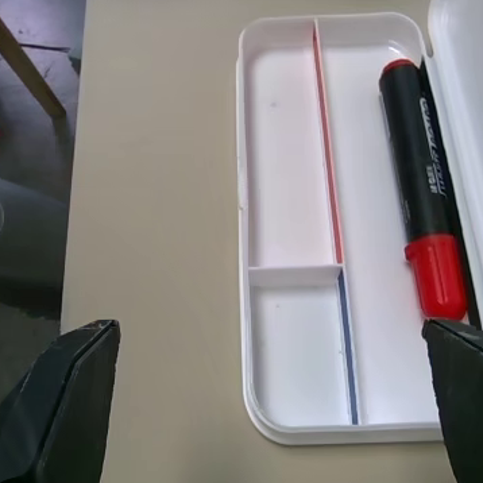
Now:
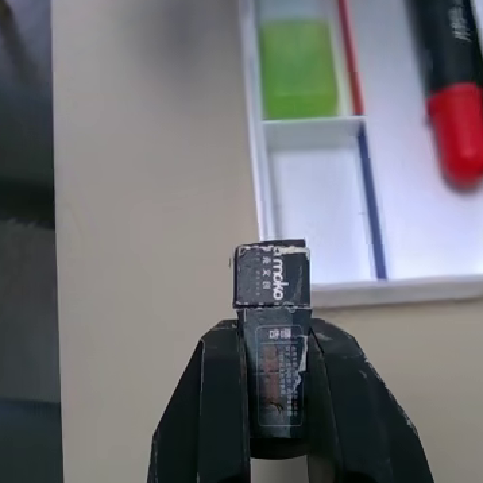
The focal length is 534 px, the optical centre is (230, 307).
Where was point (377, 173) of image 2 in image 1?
[356, 316]
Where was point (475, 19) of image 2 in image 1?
[451, 176]
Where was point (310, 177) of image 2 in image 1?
[294, 318]
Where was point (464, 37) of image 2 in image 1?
[440, 190]
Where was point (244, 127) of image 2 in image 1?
[236, 269]
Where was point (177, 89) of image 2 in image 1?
[177, 233]
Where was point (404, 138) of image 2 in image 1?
[383, 282]
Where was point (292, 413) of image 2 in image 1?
out of view
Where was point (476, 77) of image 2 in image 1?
[450, 229]
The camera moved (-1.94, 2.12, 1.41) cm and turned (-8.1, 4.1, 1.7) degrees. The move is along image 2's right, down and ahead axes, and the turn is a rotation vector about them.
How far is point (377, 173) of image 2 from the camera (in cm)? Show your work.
Match in image 1: (356, 316)
Lens distortion: small
With the camera's turn undone = (356, 316) rotated by (8.1, -4.1, -1.7) degrees = (316, 237)
Shift in y = 237 - 173 = 64 px
Pixels from centre = 237 - 307 = -70 px
Depth = (focal length * move down - pixels from centre * move ahead) / shift = (534 * 2.12 - (-70) * 1.41) / 64 = (1132.08 - (-98.7)) / 64 = 1230.78 / 64 = 19.2 cm
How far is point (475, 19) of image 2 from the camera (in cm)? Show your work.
Match in image 1: (451, 176)
Lens distortion: small
With the camera's turn undone = (451, 176) rotated by (8.1, -4.1, -1.7) degrees = (411, 91)
Shift in y = 91 - 19 = 72 px
Pixels from centre = 91 - 307 = -216 px
Depth = (focal length * move down - pixels from centre * move ahead) / shift = (534 * 2.12 - (-216) * 1.41) / 72 = (1132.08 - (-304.56)) / 72 = 1436.64 / 72 = 20.0 cm
